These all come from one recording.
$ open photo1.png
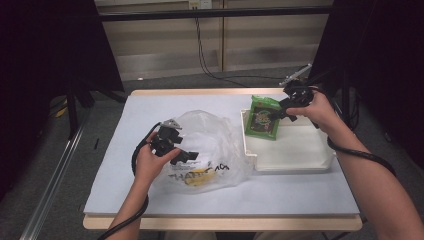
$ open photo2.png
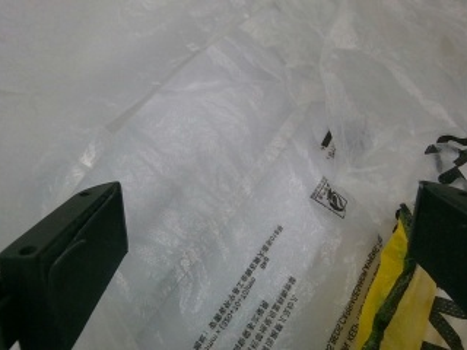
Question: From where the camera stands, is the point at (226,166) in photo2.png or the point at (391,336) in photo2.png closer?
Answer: The point at (391,336) in photo2.png.

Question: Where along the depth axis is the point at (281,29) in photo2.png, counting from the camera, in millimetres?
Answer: 239 millimetres.

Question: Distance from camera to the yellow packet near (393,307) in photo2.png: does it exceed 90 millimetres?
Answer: Yes.

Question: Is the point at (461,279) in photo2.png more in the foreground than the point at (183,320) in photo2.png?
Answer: Yes.

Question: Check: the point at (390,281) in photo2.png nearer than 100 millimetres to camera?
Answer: No.

